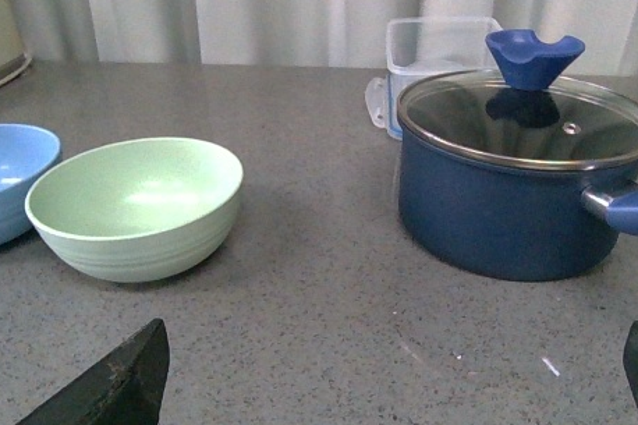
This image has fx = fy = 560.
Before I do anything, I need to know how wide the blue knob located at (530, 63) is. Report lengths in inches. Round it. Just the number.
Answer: 2
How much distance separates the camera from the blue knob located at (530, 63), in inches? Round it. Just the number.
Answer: 14
